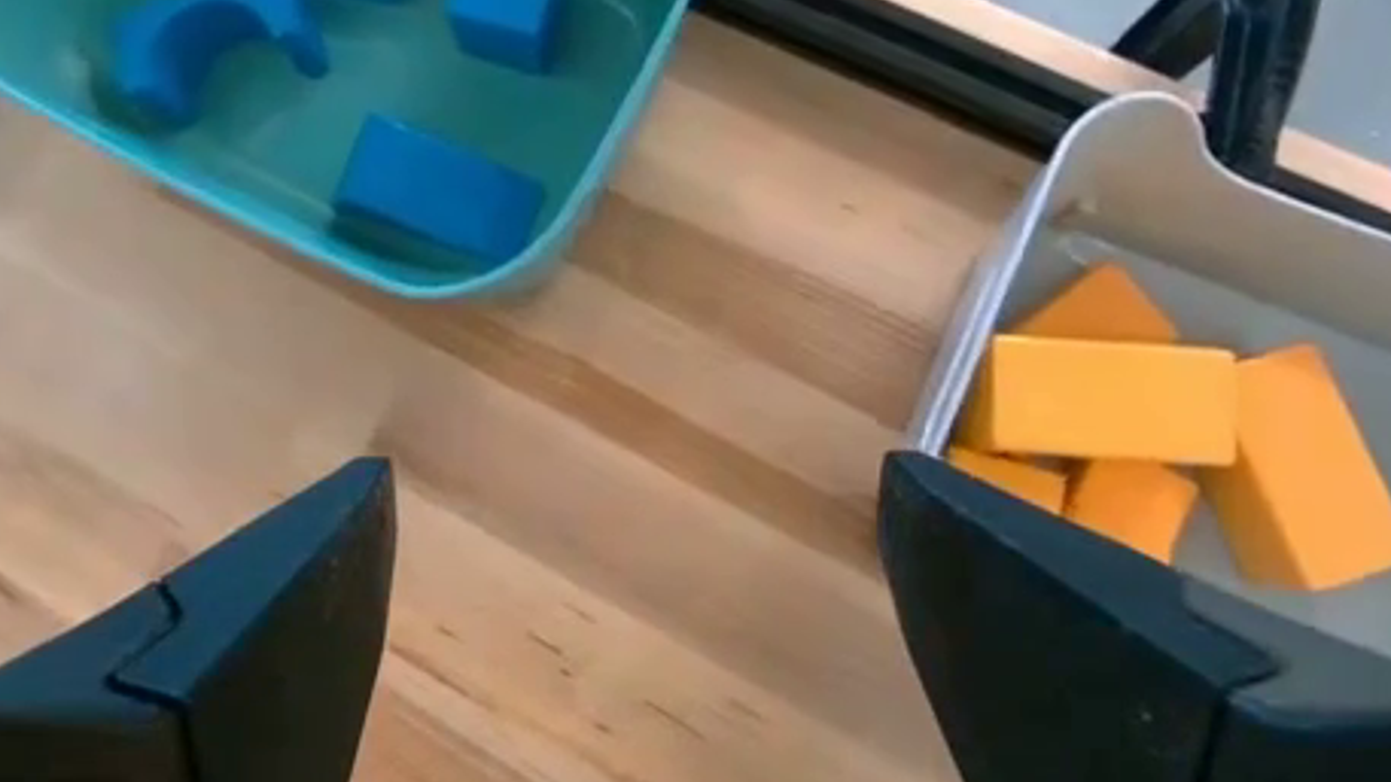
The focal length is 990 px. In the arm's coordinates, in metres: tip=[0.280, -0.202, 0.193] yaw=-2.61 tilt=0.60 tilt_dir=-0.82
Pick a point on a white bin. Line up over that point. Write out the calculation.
White bin: at (1024, 232)
Where the gripper would land: (685, 531)
Gap right in the picture ≈ 0.083 m
Gap up in the picture ≈ 0.068 m
Picture right, in the arm's axes = (cos(yaw), sin(yaw)) = (cos(-2.61), sin(-2.61)) = (-0.862, -0.507)
Picture up, in the arm's axes = (-sin(yaw), cos(yaw)) = (0.507, -0.862)
Move = gap right * picture right + gap up * picture up = 0.083 * (-0.862, -0.507) + 0.068 * (0.507, -0.862) = (-0.037, -0.101) m
Target = tip + move = (0.280, -0.202) + (-0.037, -0.101) = (0.243, -0.303) m
Length of the move = sqrt((-0.037)^2 + (-0.101)^2) = 0.108 m
Lined up already (within 0.02 m)? 0.108 >= 0.02, so no
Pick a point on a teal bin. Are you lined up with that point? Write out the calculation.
Teal bin: at (19, 1)
Where the gripper would land: (685, 531)
Gap right in the picture ≈ -0.201 m
Gap up in the picture ≈ 0.163 m
Picture right, in the arm's axes = (cos(yaw), sin(yaw)) = (cos(-2.61), sin(-2.61)) = (-0.862, -0.507)
Picture up, in the arm's axes = (-sin(yaw), cos(yaw)) = (0.507, -0.862)
Move = gap right * picture right + gap up * picture up = -0.201 * (-0.862, -0.507) + 0.163 * (0.507, -0.862) = (0.256, -0.039) m
Target = tip + move = (0.280, -0.202) + (0.256, -0.039) = (0.536, -0.241) m
Length of the move = sqrt(0.256^2 + (-0.039)^2) = 0.259 m
Lined up (within 0.02 m)? 0.259 >= 0.02, so no
